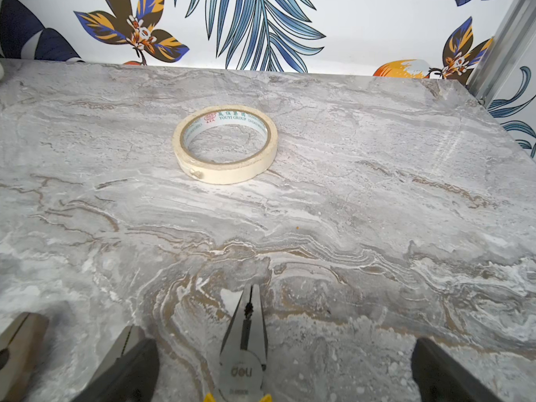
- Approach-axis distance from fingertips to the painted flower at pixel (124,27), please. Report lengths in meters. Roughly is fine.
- Estimated 0.36 meters.
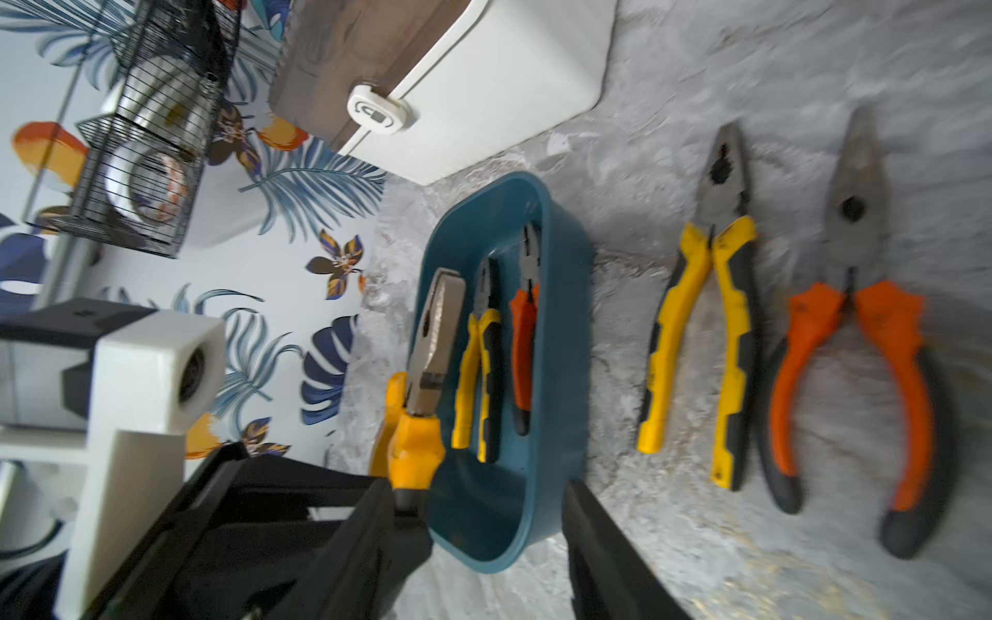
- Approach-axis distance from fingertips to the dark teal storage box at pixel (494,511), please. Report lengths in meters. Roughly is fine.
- Estimated 0.11 meters.
